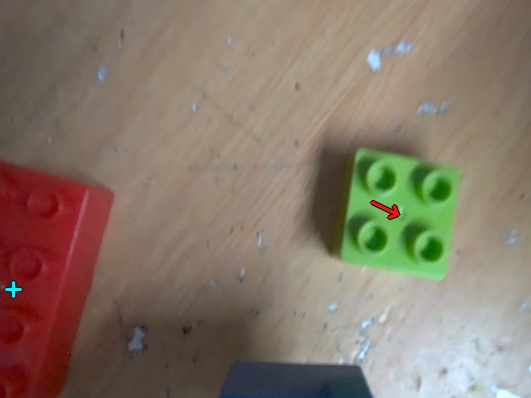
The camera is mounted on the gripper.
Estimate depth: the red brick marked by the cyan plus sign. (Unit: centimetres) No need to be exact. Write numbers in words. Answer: Eleven centimetres.
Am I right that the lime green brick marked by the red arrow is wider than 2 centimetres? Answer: Yes.
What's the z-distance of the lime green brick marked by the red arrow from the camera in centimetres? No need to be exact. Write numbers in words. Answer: Twelve centimetres.
